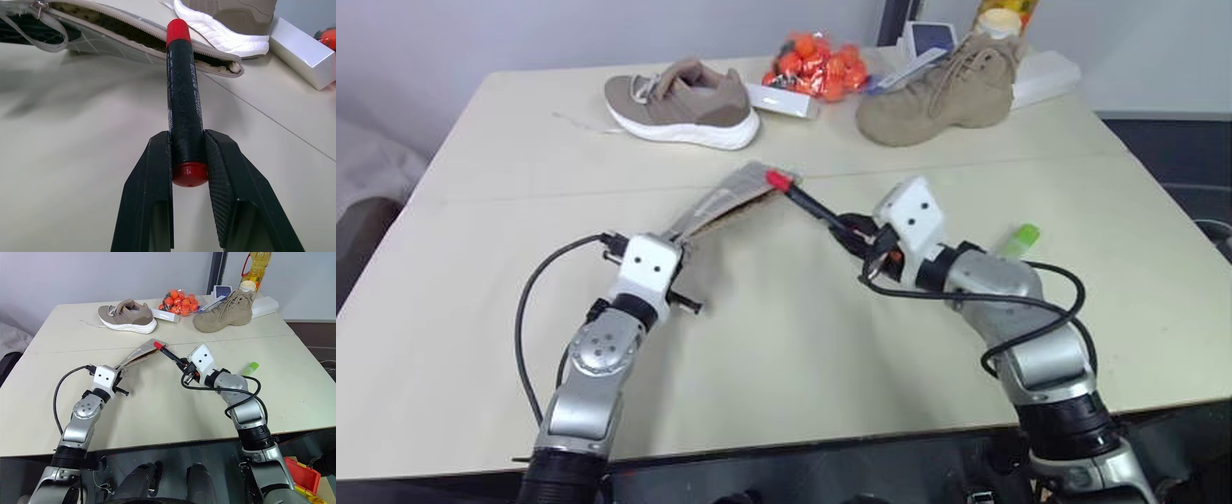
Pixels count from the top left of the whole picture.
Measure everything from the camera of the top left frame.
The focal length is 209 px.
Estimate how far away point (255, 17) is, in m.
0.319
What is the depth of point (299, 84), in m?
0.345
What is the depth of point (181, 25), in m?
0.147
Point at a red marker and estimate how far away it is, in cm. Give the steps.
Location: (183, 112)
Endpoints: (168, 103), (200, 102)
Size in the image = √((200 - 168)² + (103 - 102)²) = 32 px
Actual size ≈ 1.7 cm
Distance = focal length × actual size / size in the image = 209 × 1.7 / 32 = 11.1 cm
